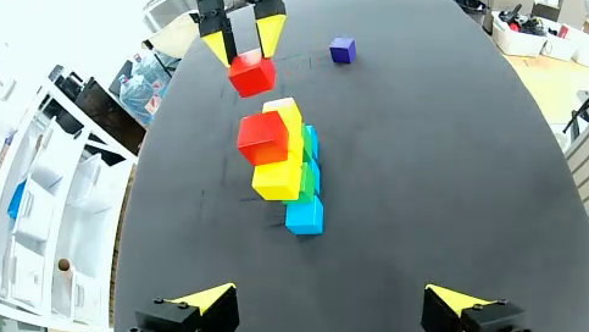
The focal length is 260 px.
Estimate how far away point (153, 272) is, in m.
0.28
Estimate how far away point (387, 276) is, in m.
0.23
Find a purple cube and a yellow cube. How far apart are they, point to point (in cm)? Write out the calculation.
Purple cube: at (343, 48), depth ≈ 34.2 cm
Yellow cube: at (274, 180), depth ≈ 19.5 cm
Gap across the image ≈ 21.9 cm
Depth gap = 34.2 - 19.5 = 14.7 cm
Distance = √(gap across the image² + depth gap²) = √(21.9² + 14.7²) = 26.4 cm
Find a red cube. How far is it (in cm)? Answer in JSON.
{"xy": [261, 143], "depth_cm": 17.8}
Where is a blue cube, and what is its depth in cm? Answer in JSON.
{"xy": [305, 216], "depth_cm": 24.1}
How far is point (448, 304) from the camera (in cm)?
8.2
